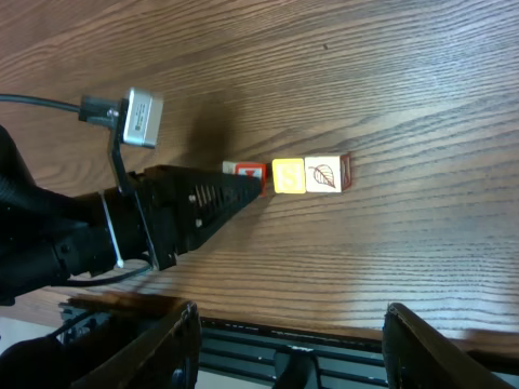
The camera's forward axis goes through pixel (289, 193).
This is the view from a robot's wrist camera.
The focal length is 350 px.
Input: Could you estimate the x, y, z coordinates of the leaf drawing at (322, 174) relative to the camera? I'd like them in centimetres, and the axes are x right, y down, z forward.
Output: 2.7, -1.5, 28.5
